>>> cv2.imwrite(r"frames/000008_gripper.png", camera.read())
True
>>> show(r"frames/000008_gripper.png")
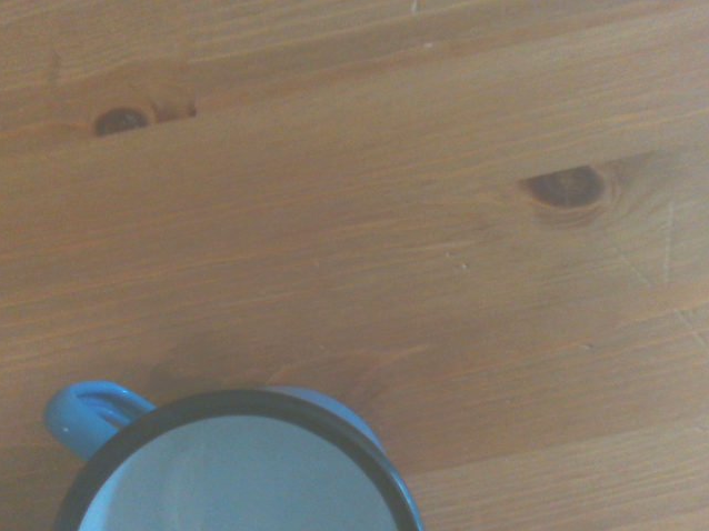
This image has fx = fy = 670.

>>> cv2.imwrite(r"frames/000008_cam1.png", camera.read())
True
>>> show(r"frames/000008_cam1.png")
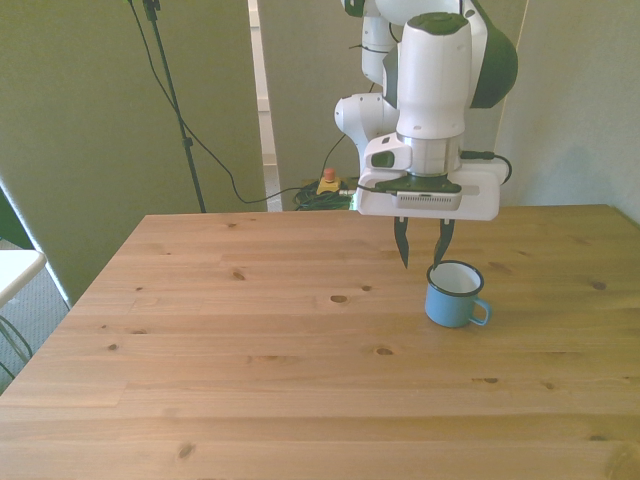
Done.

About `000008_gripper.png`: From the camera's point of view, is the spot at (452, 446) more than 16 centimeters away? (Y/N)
Y
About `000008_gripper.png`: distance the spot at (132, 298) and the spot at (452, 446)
~12.5 centimeters
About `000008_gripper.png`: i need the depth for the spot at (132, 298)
~24.0 centimeters
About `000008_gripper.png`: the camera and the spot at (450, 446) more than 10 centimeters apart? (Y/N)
Y
